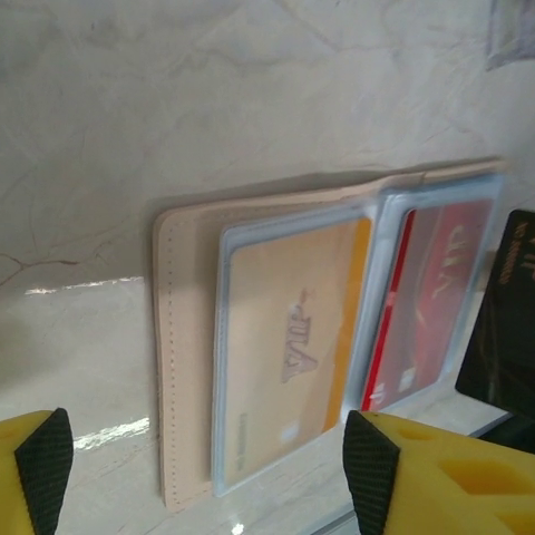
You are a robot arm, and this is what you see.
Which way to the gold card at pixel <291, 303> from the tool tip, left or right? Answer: Right.
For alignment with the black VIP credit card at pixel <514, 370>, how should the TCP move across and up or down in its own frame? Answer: Right by 125 mm, down by 42 mm.
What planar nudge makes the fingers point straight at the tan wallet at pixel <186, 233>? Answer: Left by 5 mm, up by 31 mm.
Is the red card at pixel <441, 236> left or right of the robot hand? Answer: Right.
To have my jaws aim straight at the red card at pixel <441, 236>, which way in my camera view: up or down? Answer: Up.
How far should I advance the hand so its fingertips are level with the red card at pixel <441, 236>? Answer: 77 mm.
